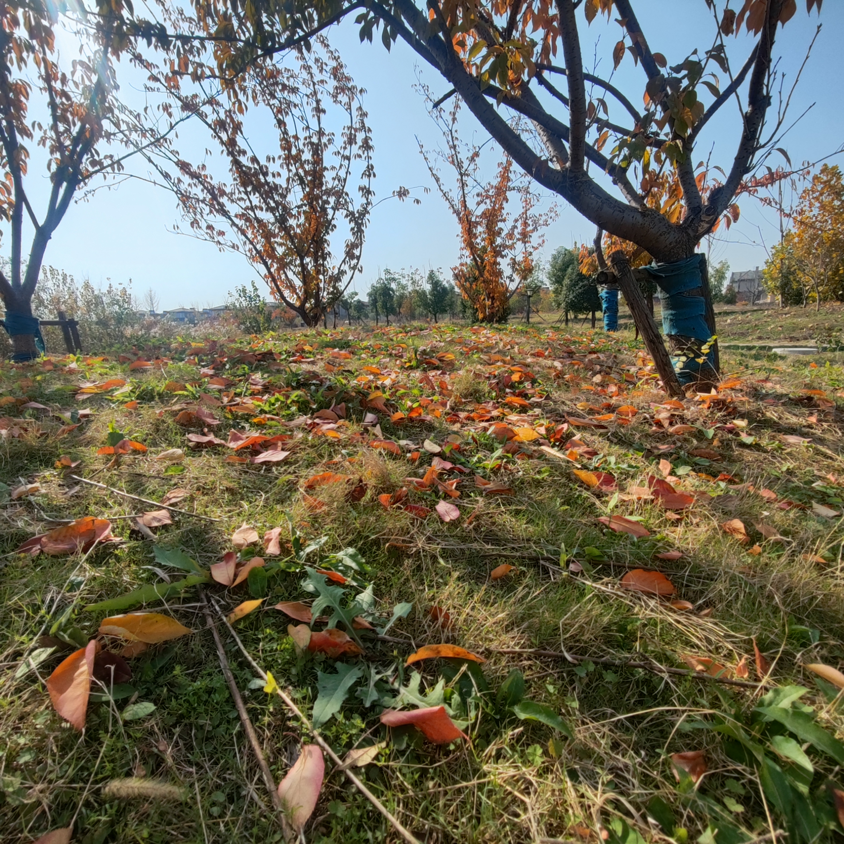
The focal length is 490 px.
depth of the red fallen leaf at pixel (x=70, y=538): 26 in
the surface at (x=142, y=625) range from camera: 21 in
straight-line distance the red fallen leaf at pixel (x=70, y=538) to the orange autumn leaf at pixel (x=73, y=684): 10 in
camera range to the thin stick on ground at pixel (x=631, y=665): 22 in
distance camera to the yellow leaf at pixel (x=143, y=627): 21 in
more distant: the surface at (x=484, y=626) or the orange autumn leaf at pixel (x=73, y=684): the surface at (x=484, y=626)
the surface at (x=182, y=602) depth: 24 in
